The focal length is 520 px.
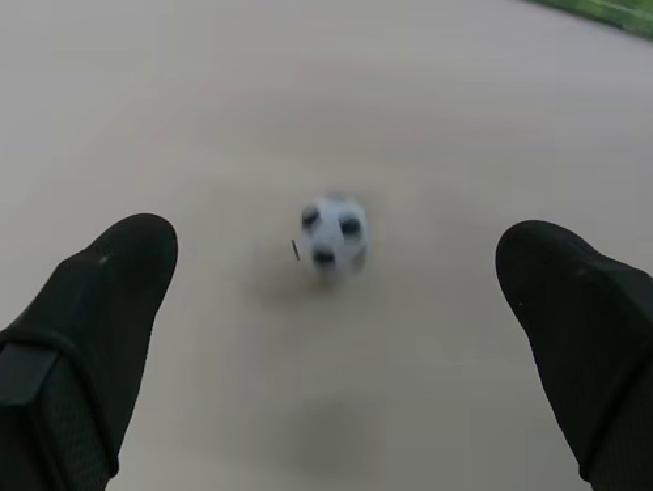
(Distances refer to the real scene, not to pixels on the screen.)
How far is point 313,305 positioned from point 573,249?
0.07 m

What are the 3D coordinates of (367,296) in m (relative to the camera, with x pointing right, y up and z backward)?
(0.011, -0.014, -0.147)

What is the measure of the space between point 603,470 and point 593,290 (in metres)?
0.03

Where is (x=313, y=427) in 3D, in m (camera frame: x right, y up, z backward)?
(-0.003, -0.041, -0.117)

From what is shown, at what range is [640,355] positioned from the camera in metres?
0.07

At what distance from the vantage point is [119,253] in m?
0.08

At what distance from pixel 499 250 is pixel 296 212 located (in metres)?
0.08

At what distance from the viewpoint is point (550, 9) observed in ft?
0.85

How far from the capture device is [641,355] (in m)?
0.07

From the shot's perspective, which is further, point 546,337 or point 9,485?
point 546,337

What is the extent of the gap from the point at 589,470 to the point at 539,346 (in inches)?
0.84

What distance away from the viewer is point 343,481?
106 millimetres

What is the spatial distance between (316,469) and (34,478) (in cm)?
6.0

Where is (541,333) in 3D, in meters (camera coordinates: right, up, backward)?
(0.037, -0.015, -0.092)

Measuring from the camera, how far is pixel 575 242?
0.293ft

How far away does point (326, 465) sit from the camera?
109mm

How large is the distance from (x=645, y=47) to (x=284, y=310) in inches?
8.44

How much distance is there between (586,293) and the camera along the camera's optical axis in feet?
0.25

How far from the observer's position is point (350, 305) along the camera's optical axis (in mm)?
145
